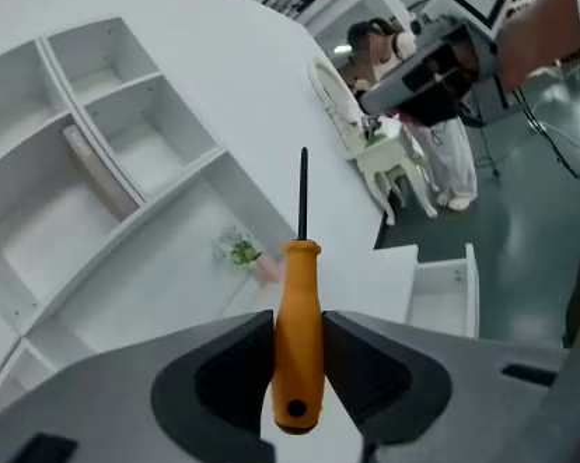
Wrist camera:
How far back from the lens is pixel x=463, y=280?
roughly 47.7 centimeters
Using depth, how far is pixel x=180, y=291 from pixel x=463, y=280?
roughly 86.1 centimeters
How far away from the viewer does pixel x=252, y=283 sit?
roughly 84.4 centimeters
